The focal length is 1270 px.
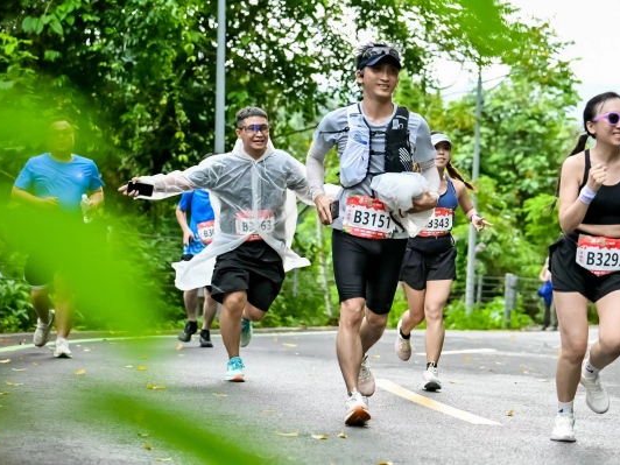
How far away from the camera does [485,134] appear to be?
1.91 m

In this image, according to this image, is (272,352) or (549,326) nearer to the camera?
(272,352)

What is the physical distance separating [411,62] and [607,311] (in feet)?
15.6

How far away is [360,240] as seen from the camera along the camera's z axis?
6.31 m

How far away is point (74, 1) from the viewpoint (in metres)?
0.88

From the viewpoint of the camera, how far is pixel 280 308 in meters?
21.2

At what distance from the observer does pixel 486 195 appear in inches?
227

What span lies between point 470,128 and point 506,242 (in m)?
29.0

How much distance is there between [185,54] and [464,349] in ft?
42.5

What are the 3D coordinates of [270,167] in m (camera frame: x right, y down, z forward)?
(-0.26, -0.44, 8.49)

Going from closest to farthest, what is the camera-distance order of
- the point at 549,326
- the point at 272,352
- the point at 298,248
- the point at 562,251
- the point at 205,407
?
the point at 205,407
the point at 562,251
the point at 272,352
the point at 298,248
the point at 549,326

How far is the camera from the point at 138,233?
2.88 feet

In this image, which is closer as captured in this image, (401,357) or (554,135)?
(554,135)

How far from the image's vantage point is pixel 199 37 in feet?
3.64

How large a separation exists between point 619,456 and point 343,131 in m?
2.04

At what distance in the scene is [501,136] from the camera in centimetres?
152

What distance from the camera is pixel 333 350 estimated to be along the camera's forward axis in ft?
41.0

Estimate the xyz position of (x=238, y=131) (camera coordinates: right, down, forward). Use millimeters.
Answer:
(-437, -618, 7718)

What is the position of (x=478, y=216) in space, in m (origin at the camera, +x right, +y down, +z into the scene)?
(1.15, -0.11, 8.65)

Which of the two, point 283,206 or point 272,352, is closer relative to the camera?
point 283,206

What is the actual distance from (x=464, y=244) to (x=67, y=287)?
36147 millimetres

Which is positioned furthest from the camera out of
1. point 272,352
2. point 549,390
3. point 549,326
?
point 549,326

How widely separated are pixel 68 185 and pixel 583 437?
5.11m
